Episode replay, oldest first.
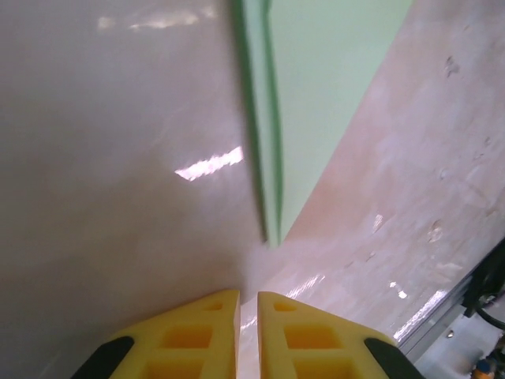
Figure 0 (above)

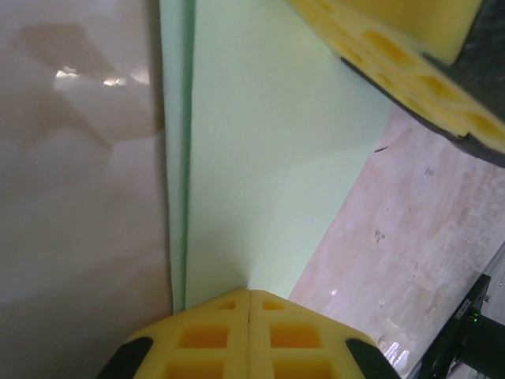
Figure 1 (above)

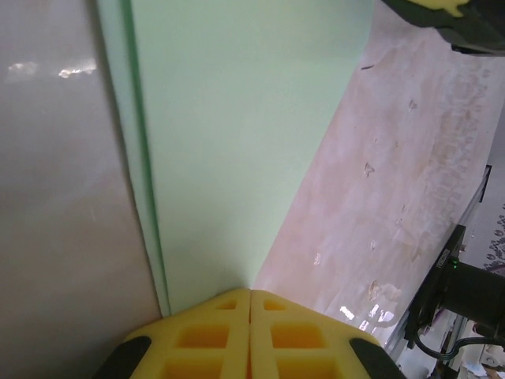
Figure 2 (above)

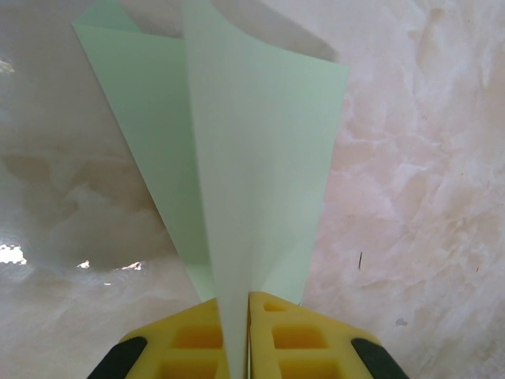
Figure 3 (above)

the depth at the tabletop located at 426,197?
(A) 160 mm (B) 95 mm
A
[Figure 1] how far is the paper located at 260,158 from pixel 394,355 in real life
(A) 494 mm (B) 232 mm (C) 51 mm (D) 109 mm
B
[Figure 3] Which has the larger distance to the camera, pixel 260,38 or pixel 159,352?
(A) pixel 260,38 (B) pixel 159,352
A
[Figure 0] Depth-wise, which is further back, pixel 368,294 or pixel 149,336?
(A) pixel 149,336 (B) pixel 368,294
B
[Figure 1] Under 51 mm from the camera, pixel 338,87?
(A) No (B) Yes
A
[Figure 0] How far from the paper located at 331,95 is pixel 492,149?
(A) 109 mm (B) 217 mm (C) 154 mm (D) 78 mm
C
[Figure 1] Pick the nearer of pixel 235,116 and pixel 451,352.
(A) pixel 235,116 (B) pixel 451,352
A
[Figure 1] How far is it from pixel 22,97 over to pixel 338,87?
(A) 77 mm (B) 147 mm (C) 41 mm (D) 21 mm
A
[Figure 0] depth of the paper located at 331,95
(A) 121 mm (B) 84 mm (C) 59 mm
B
